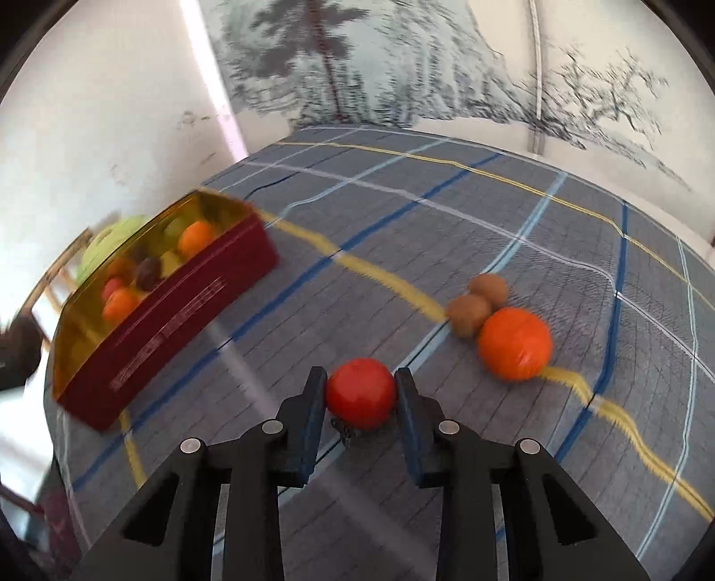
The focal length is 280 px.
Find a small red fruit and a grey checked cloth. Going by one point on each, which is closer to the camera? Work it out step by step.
Small red fruit: at (361, 393), depth ≈ 10.2 cm
Grey checked cloth: at (447, 214), depth ≈ 23.2 cm
Compare the depths: 10.2 < 23.2
Answer: small red fruit
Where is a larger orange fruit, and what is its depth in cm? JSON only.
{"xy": [514, 343], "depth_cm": 10.9}
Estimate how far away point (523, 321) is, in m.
0.115
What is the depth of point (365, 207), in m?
0.260
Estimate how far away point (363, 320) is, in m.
0.168
